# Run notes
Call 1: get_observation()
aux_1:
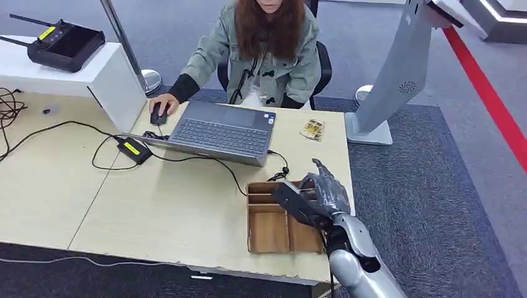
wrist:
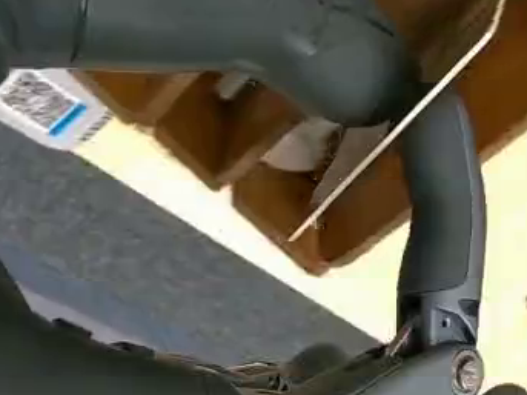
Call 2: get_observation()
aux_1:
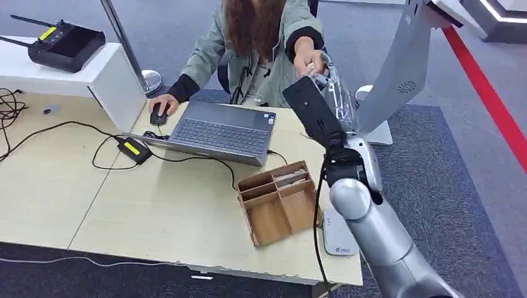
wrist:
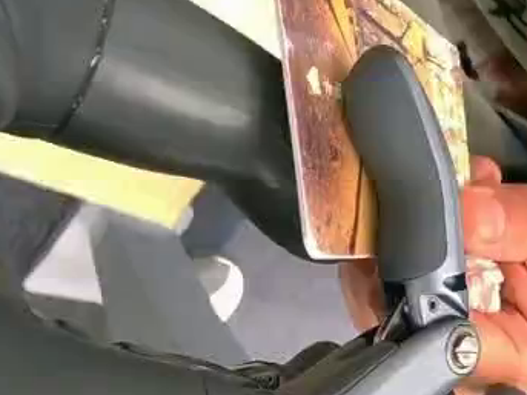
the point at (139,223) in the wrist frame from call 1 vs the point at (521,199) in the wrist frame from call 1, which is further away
the point at (139,223) in the wrist frame from call 1
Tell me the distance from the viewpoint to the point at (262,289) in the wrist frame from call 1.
1.66 m
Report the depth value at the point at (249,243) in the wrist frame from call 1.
0.37 m
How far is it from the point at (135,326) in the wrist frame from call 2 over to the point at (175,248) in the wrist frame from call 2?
0.30 m
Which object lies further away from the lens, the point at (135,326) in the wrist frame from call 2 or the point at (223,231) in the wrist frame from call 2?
the point at (223,231) in the wrist frame from call 2
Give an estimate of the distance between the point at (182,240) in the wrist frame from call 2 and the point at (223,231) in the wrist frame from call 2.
0.13 m
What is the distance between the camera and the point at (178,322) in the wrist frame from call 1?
1.74 m
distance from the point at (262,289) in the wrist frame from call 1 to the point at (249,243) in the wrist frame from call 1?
1.31 m
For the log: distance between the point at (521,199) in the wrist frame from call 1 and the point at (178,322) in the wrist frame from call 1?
1.47 m
